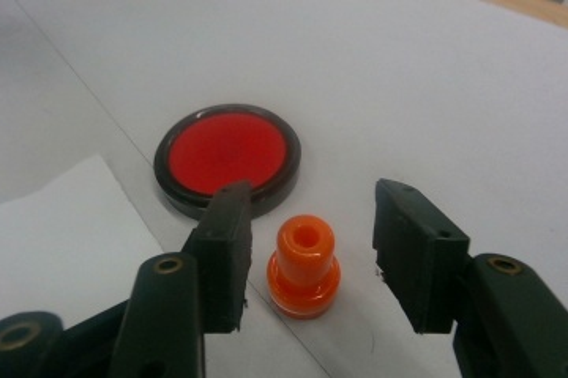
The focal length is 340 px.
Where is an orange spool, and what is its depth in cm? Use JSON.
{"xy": [303, 265], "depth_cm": 10.4}
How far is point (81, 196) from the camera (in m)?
0.161
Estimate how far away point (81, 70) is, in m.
0.232
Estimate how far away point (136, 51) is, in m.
0.246
